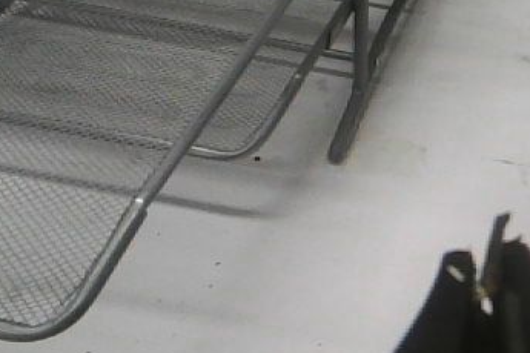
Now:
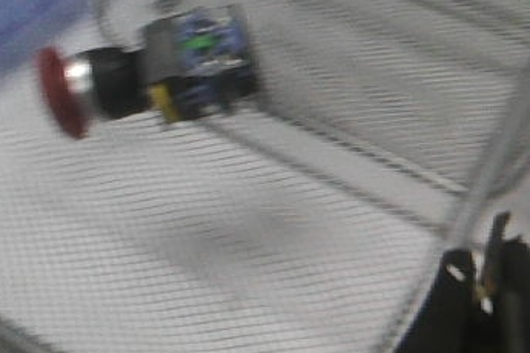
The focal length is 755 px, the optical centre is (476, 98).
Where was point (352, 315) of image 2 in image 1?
[133, 274]
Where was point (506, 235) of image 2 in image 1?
[270, 198]
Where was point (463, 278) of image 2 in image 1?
on the gripper
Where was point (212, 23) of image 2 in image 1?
out of view
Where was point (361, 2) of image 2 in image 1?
[134, 50]
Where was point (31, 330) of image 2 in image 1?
out of view
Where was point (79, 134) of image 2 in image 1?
out of view
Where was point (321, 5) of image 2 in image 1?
[96, 56]
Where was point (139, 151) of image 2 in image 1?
out of view
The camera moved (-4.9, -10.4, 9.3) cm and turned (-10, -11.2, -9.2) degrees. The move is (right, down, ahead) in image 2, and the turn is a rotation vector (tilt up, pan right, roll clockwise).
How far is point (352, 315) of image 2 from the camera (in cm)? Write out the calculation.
Same point in image 1: (133, 274)
Lens distortion: small
Without the rotation = (133, 274) rotated by (10, 11.2, 9.2) degrees = (292, 92)
Disparity in y = 92 - 315 = -223 px
Pixels from centre = 92 - 98 = -6 px
Depth = (focal length · move down - pixels from centre · move ahead) / disparity = (755 · (-10.4) - (-6) · 9.3) / (-223) = (-7852 - (-55.8)) / (-223) = -7796.2 / (-223) = 35.0 cm
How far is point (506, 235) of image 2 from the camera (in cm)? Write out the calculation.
Same point in image 1: (270, 198)
Lens distortion: small
Without the rotation = (270, 198) rotated by (10, 11.2, 9.2) degrees = (420, 43)
Disparity in y = 43 - 235 = -192 px
Pixels from centre = 43 - 98 = -55 px
Depth = (focal length · move down - pixels from centre · move ahead) / disparity = (755 · (-10.4) - (-55) · 9.3) / (-192) = (-7852 - (-511.5)) / (-192) = -7340.5 / (-192) = 38.2 cm
